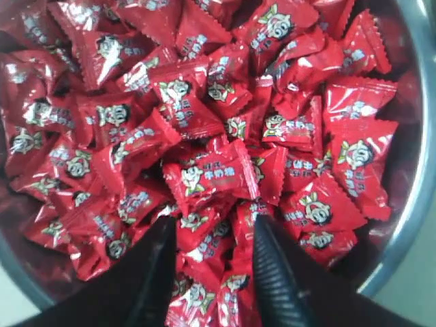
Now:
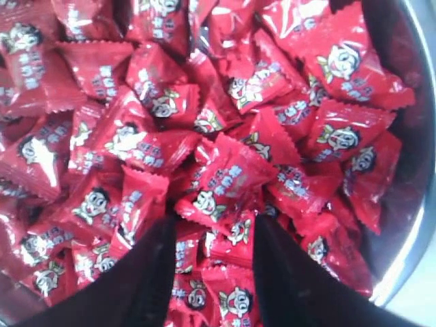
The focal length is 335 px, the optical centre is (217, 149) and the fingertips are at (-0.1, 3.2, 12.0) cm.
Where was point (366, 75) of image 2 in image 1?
[367, 175]
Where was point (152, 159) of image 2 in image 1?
[182, 117]
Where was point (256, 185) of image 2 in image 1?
[235, 194]
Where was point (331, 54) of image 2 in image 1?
[355, 144]
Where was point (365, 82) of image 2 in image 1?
[363, 179]
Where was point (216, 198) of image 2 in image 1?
[202, 179]
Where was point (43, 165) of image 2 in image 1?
[105, 62]
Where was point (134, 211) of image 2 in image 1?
[140, 139]
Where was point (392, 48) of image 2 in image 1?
[395, 173]
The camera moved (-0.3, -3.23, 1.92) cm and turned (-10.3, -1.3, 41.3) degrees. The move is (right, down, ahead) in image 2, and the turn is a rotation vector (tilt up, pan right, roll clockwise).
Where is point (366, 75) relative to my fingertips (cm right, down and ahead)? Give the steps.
Same point in image 1: (367, 175)
Lens distortion: small
Without the rotation = (367, 175) rotated by (10.3, 1.3, -41.3) degrees = (338, 7)
Shift in y = 7 − 75 = -68 px
Pixels from centre = 7 − 149 = -142 px
Depth = (focal length × move down − pixels from centre × move ahead) / shift = (335 × (-3.23) − (-142) × 1.92) / (-68) = (-1082.05 − (-272.64)) / (-68) = -809.41 / (-68) = 11.9 cm
Right of the camera = (x − centre x) × depth / focal length = (366 − 217) × 11.9 / 335 = 5.3 cm
Down from the camera = (y − centre y) × depth / focal length = (75 − 149) × 11.9 / 335 = -2.6 cm
Offset = (right, down, depth) − fingertips = (5.3, -2.6, 11.9) − (-0.1, 3.2, 12.0) = (5.4, -5.8, -0.1) cm
Is that point where the fingertips would close? no
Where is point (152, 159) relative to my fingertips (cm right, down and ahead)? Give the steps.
Same point in image 1: (182, 117)
Lens distortion: small
Without the rotation = (182, 117) rotated by (10.3, 1.3, -41.3) degrees = (154, 90)
Shift in y = 90 − 159 = -69 px
Pixels from centre = 90 − 149 = -59 px
Depth = (focal length × move down − pixels from centre × move ahead) / shift = (335 × (-3.23) − (-59) × 1.92) / (-69) = (-1082.05 − (-113.28)) / (-69) = -968.77 / (-69) = 14.0 cm
Right of the camera = (x − centre x) × depth / focal length = (152 − 217) × 14.0 / 335 = -2.7 cm
Down from the camera = (y − centre y) × depth / focal length = (159 − 149) × 14.0 / 335 = 0.4 cm
Offset = (right, down, depth) − fingertips = (-2.7, 0.4, 14.0) − (-0.1, 3.2, 12.0) = (-2.6, -2.8, 2.0) cm
Is that point where the fingertips would close? no
